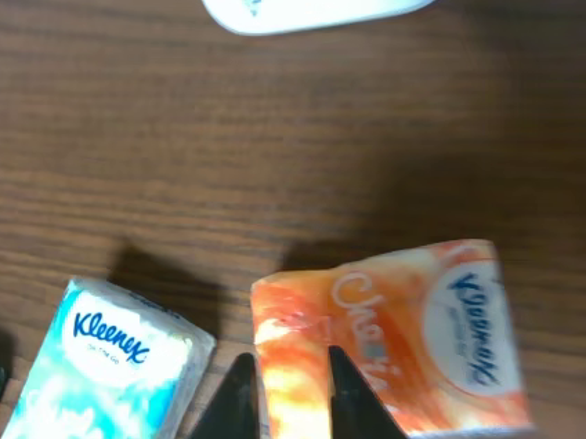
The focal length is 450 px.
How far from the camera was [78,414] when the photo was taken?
140 millimetres

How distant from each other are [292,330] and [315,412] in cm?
2.2

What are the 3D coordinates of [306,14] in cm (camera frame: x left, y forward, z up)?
(-0.5, 16.5, 7.5)

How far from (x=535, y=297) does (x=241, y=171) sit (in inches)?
4.43

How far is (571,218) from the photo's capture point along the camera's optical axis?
0.150m

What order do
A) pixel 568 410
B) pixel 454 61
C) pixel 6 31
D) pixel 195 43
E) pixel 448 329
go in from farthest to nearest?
pixel 6 31
pixel 195 43
pixel 454 61
pixel 568 410
pixel 448 329

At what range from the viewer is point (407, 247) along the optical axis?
15.8cm

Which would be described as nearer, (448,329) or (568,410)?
(448,329)

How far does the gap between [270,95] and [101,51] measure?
0.270ft

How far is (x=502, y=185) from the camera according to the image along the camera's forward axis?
156mm

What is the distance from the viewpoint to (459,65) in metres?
0.165

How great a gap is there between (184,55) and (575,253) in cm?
16.5

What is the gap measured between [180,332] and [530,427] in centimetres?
11.6

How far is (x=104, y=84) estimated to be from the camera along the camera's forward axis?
7.63 inches

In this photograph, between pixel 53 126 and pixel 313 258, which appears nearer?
pixel 313 258

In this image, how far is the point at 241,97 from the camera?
7.09 inches

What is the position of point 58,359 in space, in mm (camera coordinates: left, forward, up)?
(77, 144, -46)

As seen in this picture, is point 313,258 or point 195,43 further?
point 195,43

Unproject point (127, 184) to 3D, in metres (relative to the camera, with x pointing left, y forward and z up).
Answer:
(0.069, 0.184, 0.015)

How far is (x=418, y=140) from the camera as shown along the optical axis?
16.4 cm

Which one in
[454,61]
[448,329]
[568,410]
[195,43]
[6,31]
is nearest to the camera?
[448,329]

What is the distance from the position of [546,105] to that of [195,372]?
152 millimetres

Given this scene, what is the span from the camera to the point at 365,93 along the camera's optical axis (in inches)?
6.71
